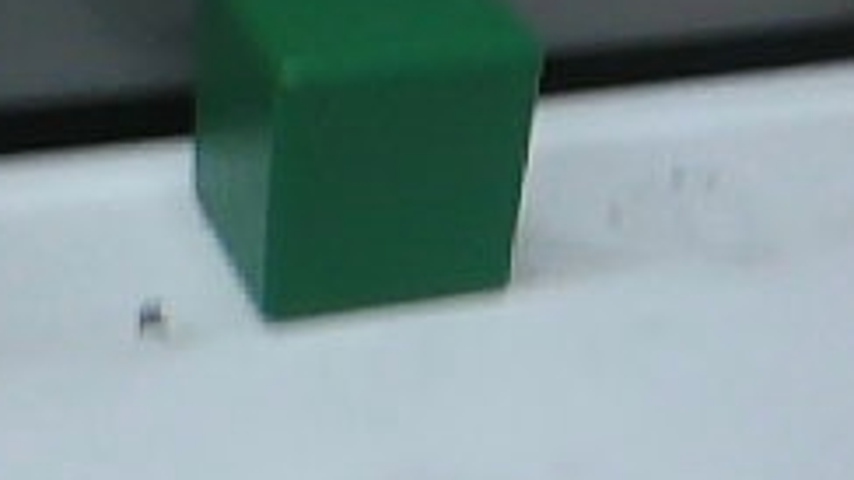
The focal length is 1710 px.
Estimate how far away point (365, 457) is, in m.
0.283
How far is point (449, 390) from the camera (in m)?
0.301
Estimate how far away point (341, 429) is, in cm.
28.8
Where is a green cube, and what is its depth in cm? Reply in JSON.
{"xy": [365, 68], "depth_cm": 28.7}
